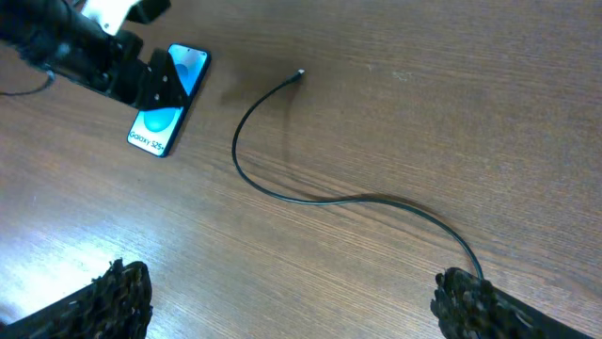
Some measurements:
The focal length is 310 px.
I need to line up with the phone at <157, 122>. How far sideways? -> Left 0.196 meters
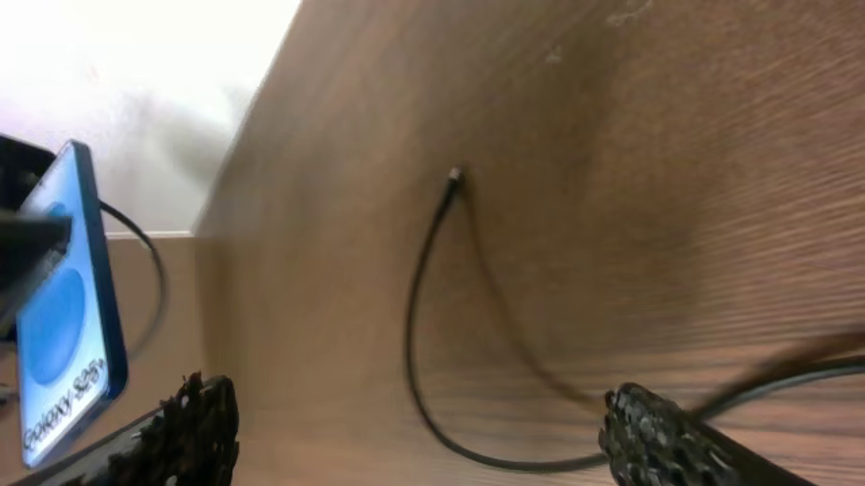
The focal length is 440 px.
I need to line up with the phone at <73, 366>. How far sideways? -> Left 0.155 meters
